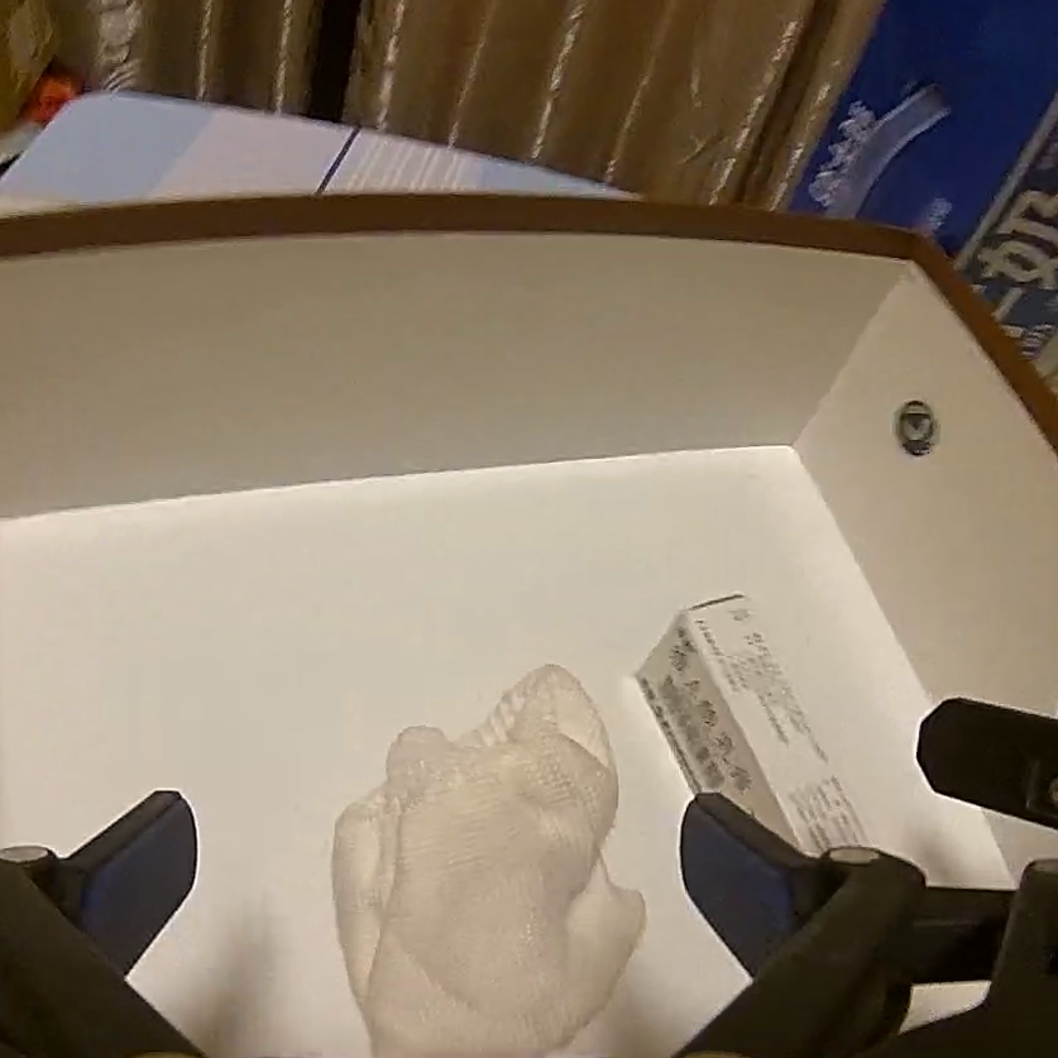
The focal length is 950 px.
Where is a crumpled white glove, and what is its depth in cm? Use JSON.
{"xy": [491, 865], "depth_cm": 20.8}
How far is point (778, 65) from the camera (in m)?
1.123
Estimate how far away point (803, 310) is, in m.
0.307
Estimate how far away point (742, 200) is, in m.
1.331
